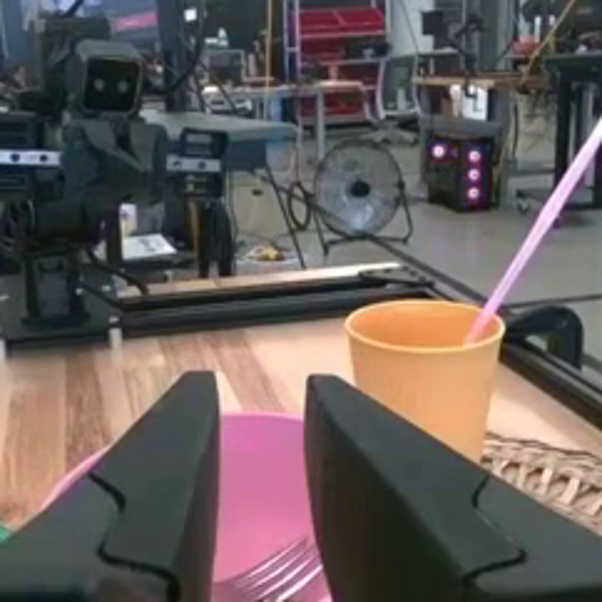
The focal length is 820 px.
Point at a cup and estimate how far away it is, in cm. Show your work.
Location: (424, 374)
Endpoints: (352, 360), (491, 386)
Size in pixels = √((491 - 352)² + (386 - 360)²) = 141 px
True size ≈ 7.0 cm
Distance = focal length × true size / size in pixels = 820 × 7.0 / 141 = 40.7 cm
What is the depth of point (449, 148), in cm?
487.5
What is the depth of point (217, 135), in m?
0.624
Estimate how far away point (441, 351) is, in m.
0.391
